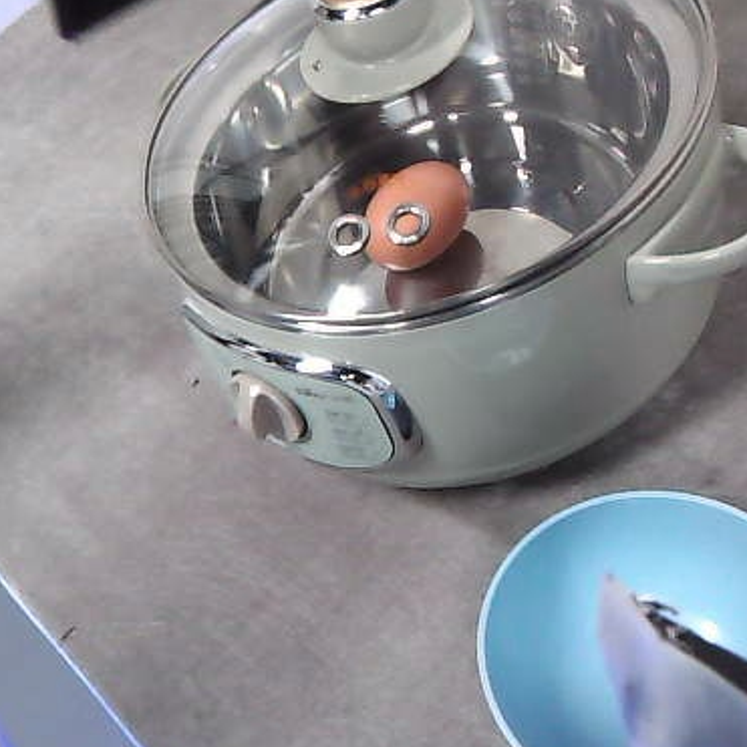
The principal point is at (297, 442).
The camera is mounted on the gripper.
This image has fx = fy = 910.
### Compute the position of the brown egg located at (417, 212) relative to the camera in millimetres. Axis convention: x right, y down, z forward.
(54, -105, 413)

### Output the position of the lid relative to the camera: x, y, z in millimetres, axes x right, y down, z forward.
(126, -158, 427)

